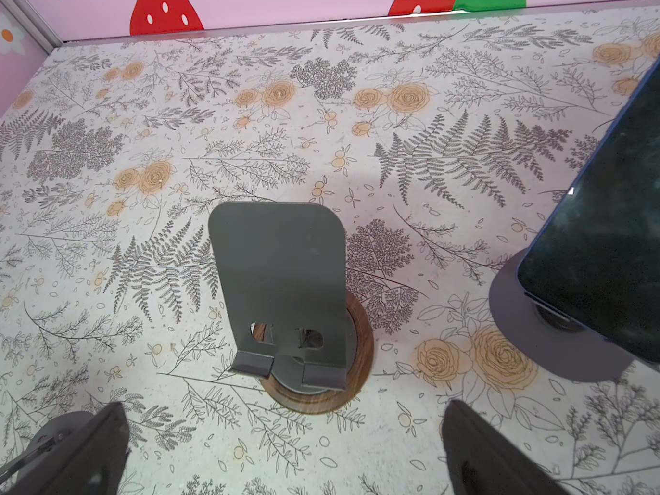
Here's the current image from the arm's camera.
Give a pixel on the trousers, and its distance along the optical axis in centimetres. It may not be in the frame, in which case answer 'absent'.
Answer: absent
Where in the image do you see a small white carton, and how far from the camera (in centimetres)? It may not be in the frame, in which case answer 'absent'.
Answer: absent
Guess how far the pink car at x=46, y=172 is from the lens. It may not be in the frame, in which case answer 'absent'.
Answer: absent
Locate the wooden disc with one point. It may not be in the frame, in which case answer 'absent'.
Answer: x=363, y=355
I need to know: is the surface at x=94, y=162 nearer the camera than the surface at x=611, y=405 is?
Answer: nope
